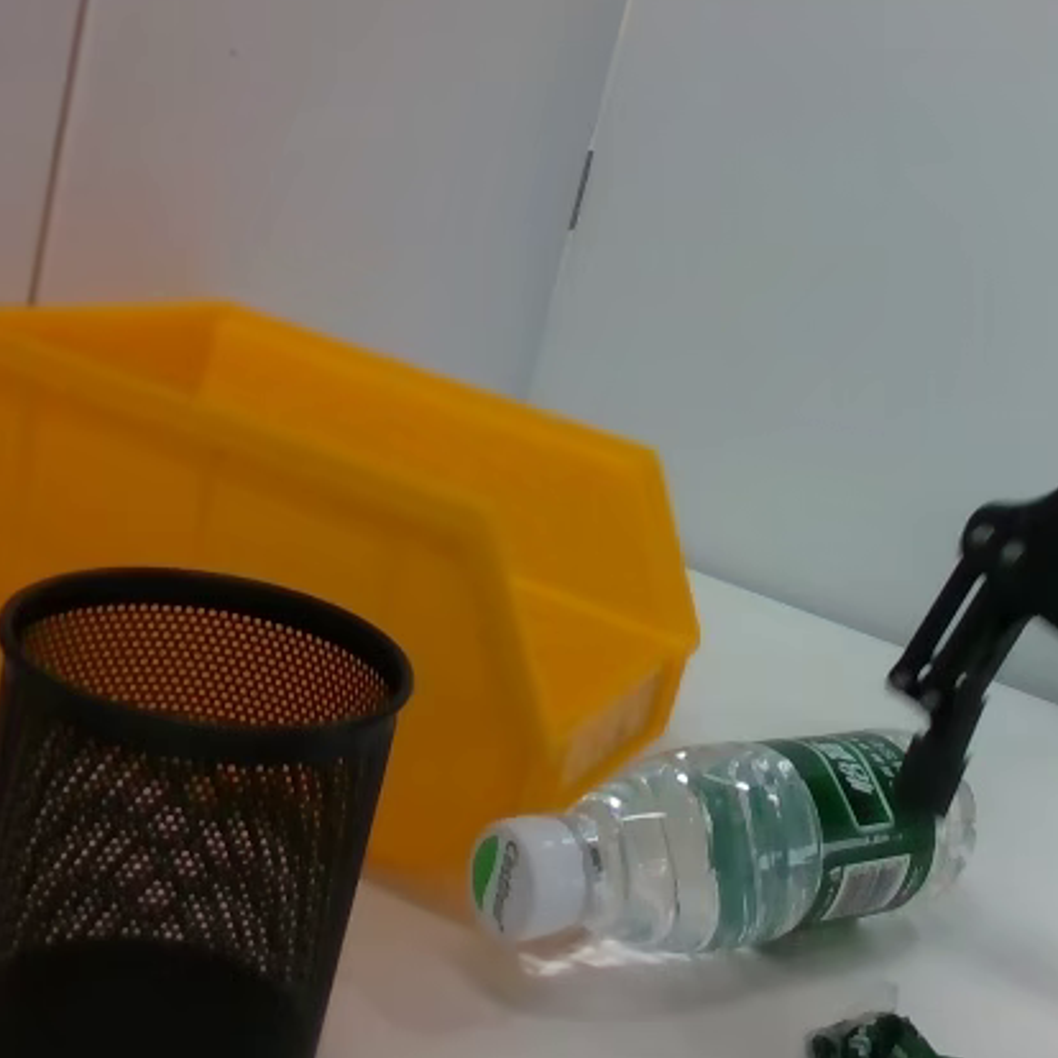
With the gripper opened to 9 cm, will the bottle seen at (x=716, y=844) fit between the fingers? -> yes
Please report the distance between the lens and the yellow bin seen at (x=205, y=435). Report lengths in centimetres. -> approximately 44.3 cm
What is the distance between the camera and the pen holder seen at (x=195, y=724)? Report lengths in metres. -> approximately 0.293 m
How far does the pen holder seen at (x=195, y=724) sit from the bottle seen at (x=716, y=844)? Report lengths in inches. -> approximately 7.3 in
